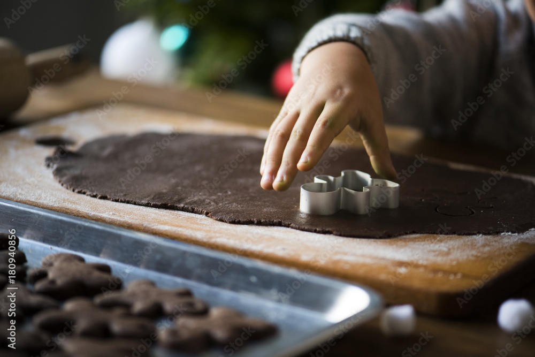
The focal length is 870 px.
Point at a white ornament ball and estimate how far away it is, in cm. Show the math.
Pixel: (138, 55)
Edges: (104, 44), (175, 69)
Apparent size = sqrt((175 - 104)**2 + (69 - 44)**2) = 75 px
True size ~ 9.3 cm
Distance from the camera = focal length * true size / apparent size = 870 * 9.3 / 75 = 107.9 cm
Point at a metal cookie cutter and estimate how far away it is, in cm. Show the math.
Pixel: (348, 193)
Edges: (300, 196), (399, 191)
Apparent size = sqrt((399 - 300)**2 + (196 - 191)**2) = 99 px
True size ~ 6.0 cm
Distance from the camera = focal length * true size / apparent size = 870 * 6.0 / 99 = 52.7 cm
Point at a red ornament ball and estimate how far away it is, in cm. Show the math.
Pixel: (282, 79)
Edges: (279, 96), (287, 60)
Apparent size = sqrt((287 - 279)**2 + (96 - 60)**2) = 37 px
True size ~ 4.6 cm
Distance from the camera = focal length * true size / apparent size = 870 * 4.6 / 37 = 108.2 cm
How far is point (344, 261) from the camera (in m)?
0.470
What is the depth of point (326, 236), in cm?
49.8
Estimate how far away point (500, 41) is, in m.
0.767
